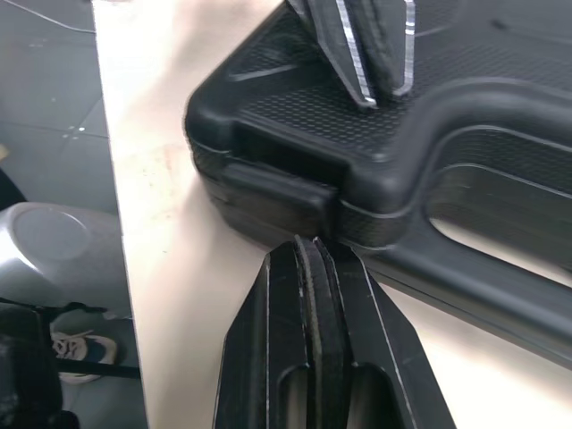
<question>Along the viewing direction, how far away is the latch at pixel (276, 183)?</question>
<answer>The depth is 87 millimetres.</answer>
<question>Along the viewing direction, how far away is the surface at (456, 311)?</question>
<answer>The depth is 88 millimetres.</answer>
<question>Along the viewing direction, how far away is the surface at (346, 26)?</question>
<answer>The depth is 75 millimetres.</answer>
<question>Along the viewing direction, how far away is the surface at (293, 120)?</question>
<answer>The depth is 81 millimetres.</answer>
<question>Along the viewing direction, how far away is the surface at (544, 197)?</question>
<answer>The depth is 93 millimetres.</answer>
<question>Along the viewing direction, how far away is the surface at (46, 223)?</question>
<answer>The depth is 288 millimetres.</answer>
